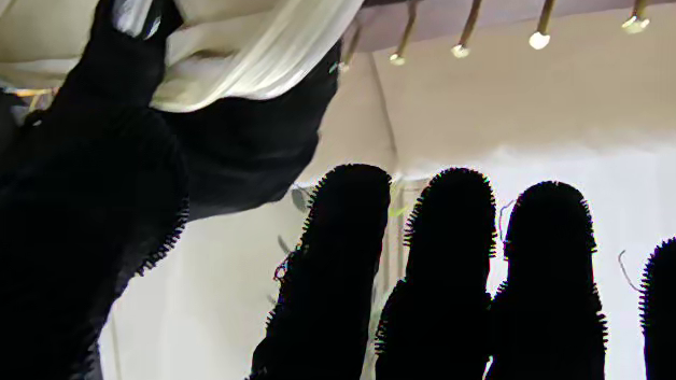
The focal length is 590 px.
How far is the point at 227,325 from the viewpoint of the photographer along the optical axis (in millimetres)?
958

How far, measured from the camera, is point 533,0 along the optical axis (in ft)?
0.965

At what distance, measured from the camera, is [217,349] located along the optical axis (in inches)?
38.09

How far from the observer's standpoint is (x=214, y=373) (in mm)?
970

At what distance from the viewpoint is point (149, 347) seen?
1018 mm

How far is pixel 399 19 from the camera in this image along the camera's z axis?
0.362m
